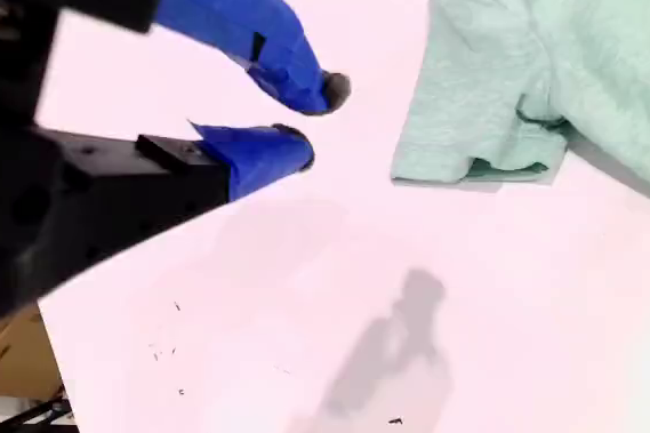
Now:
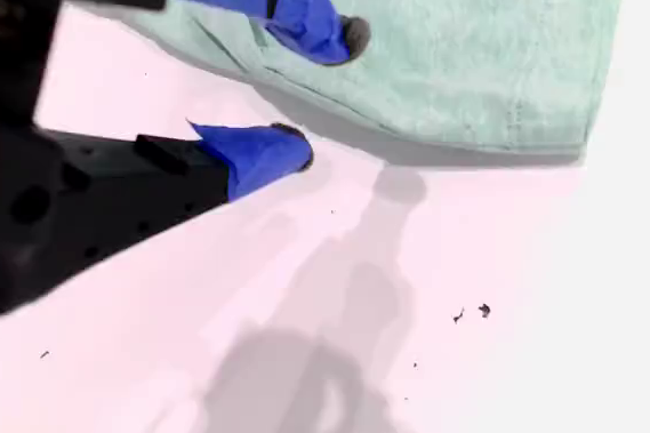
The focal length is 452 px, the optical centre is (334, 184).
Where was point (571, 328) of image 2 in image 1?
out of view
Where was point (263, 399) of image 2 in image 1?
out of view
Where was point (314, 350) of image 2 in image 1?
out of view
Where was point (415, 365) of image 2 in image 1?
out of view
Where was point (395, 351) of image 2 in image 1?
out of view
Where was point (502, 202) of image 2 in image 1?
out of view
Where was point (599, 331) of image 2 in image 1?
out of view
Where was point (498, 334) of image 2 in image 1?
out of view
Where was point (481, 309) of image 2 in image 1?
out of view
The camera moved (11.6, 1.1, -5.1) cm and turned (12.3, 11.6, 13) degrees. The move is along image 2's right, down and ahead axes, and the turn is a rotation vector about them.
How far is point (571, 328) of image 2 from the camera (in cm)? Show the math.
In image 1: out of view, so can't triangulate
Depth ~ 10.1 cm
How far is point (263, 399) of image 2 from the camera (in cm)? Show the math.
In image 1: out of view, so can't triangulate
Depth ~ 14.0 cm
